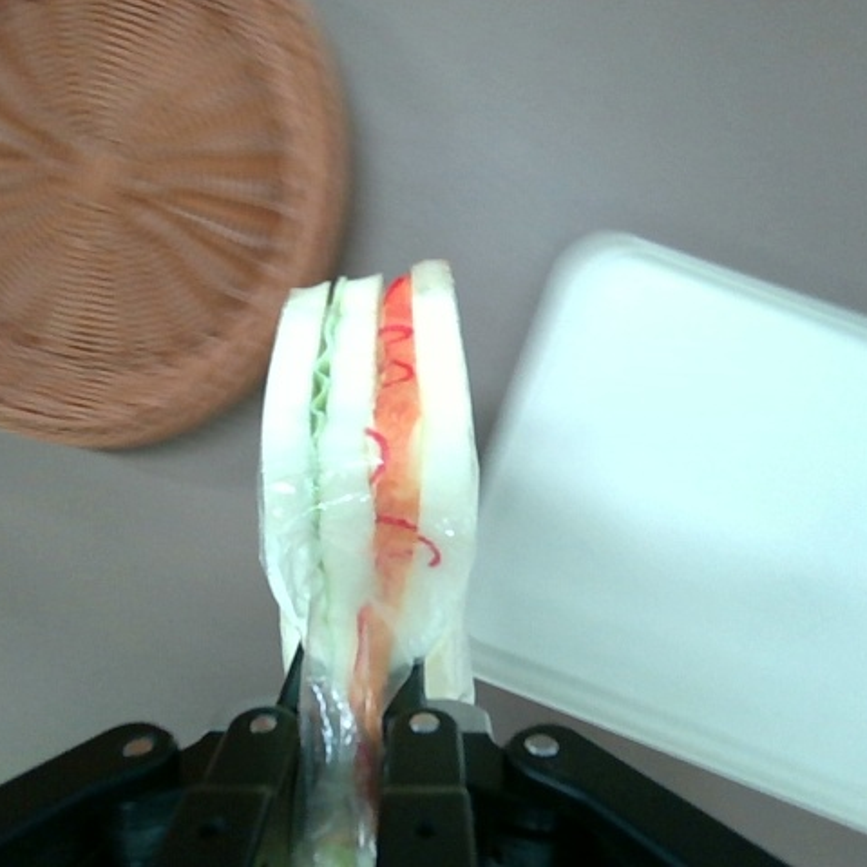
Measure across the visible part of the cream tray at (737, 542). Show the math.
Real span ≈ 27.2 cm
Edge pixels: (702, 767), (858, 315)
Apparent span = √((858 - 702)² + (767 - 315)²) = 478 px
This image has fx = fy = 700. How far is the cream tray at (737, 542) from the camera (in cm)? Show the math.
Distance = focal length · real span / apparent span = 700 · 27.2 / 478 = 39.8 cm
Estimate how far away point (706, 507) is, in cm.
39.4
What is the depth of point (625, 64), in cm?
36.5
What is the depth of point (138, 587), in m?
0.448
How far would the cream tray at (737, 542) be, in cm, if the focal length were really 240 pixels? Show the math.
Distance = focal length · real span / apparent span = 240 · 27.2 / 478 = 13.7 cm
